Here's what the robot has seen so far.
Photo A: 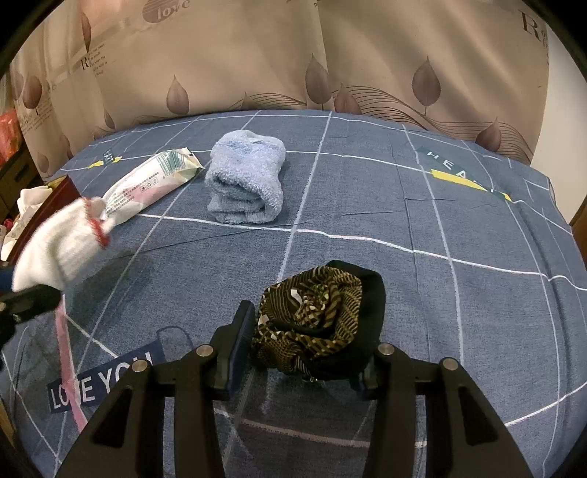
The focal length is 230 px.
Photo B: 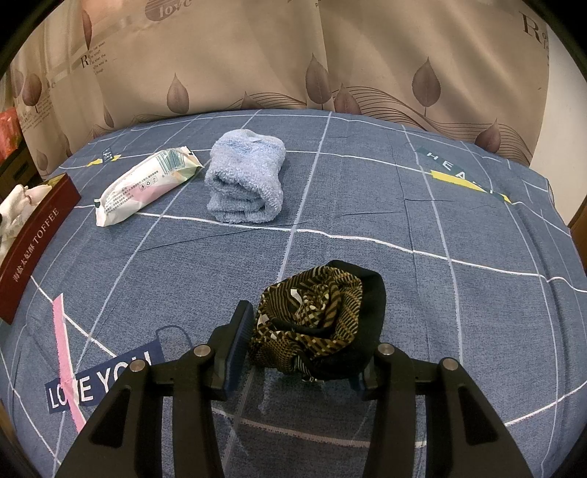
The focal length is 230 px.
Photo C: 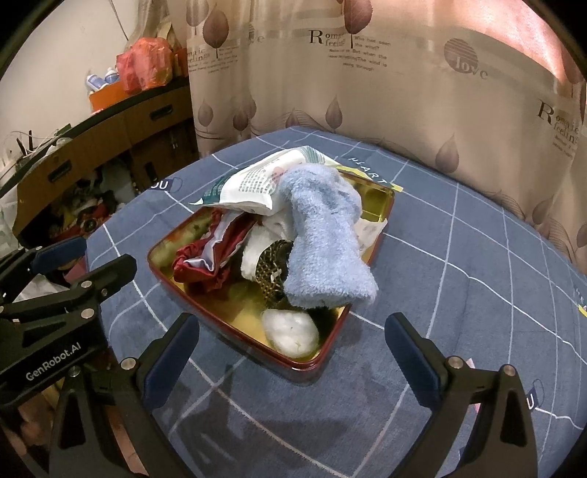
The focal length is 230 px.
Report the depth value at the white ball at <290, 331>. 14.9 cm
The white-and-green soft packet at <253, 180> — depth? 16.6 cm
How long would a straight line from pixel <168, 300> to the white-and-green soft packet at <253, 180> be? 14.5 cm
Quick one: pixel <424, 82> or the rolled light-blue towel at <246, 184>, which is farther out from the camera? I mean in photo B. Pixel <424, 82>
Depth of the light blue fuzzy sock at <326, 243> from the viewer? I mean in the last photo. 13.1 cm
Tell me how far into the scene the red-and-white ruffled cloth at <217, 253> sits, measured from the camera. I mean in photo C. 17.7 cm
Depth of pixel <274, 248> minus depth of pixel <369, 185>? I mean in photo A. -4.3 cm
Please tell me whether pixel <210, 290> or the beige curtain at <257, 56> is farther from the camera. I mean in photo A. The beige curtain at <257, 56>
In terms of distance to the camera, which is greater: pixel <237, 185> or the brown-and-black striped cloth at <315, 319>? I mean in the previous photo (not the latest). Pixel <237, 185>
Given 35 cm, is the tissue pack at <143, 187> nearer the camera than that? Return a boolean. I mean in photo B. True
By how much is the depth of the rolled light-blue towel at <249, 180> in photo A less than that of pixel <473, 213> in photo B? 3.1 cm
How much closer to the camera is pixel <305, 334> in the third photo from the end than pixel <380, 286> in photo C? 13.1 cm
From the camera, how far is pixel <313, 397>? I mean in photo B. 9.3 cm
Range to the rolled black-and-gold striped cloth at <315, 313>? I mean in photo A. 8.7 cm
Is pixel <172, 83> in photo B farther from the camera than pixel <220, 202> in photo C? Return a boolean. True
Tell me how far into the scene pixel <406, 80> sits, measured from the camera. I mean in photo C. 31.8 cm
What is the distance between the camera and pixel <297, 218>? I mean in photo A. 16.9 cm
